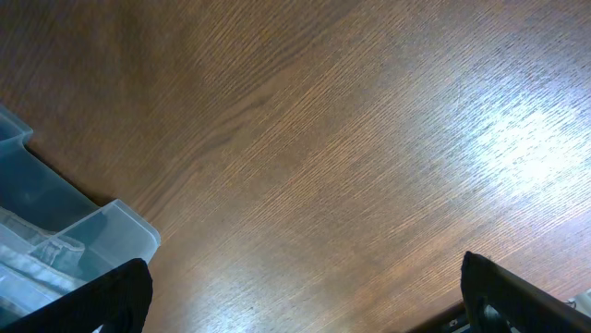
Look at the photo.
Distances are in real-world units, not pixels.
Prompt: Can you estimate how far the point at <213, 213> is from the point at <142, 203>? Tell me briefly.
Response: Roughly 7.9cm in a straight line.

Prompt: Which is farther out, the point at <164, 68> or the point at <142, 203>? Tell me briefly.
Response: The point at <142, 203> lies farther out.

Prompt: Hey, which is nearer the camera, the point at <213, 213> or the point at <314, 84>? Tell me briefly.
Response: Pretty sure it's the point at <314, 84>.

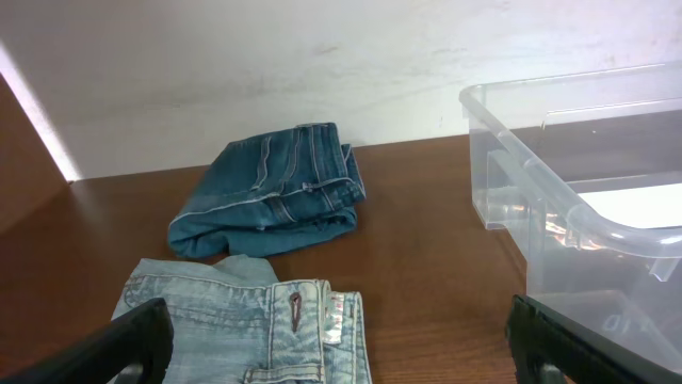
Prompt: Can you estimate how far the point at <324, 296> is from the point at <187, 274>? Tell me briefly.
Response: Roughly 12.2cm in a straight line.

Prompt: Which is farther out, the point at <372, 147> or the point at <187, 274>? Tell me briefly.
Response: The point at <372, 147> lies farther out.

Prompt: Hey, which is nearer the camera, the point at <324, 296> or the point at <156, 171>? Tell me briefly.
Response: Pretty sure it's the point at <324, 296>.

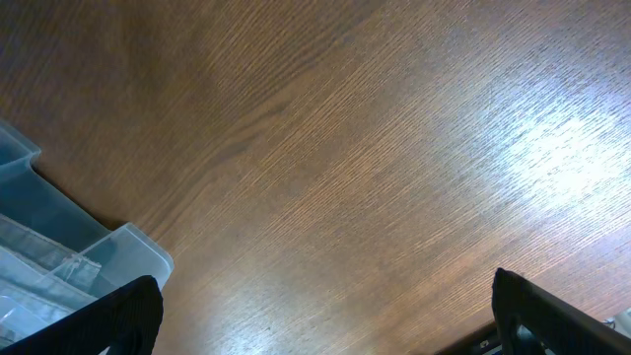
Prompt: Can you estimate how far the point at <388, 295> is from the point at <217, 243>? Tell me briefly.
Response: Roughly 18.7cm in a straight line.

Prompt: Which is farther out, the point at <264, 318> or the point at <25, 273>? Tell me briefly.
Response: The point at <264, 318> lies farther out.

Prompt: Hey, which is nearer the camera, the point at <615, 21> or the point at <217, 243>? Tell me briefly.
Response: Pretty sure it's the point at <615, 21>.

